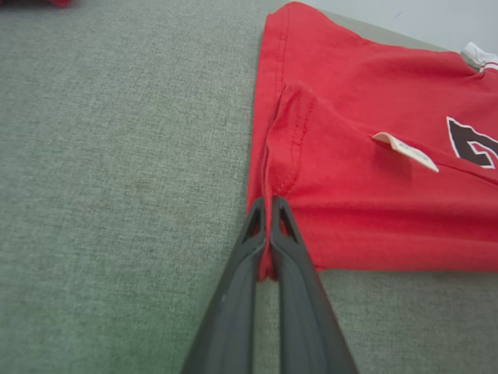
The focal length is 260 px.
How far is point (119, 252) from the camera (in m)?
0.102
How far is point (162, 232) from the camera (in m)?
0.109
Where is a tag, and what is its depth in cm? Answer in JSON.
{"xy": [405, 151], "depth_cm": 13.2}
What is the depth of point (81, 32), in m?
0.164
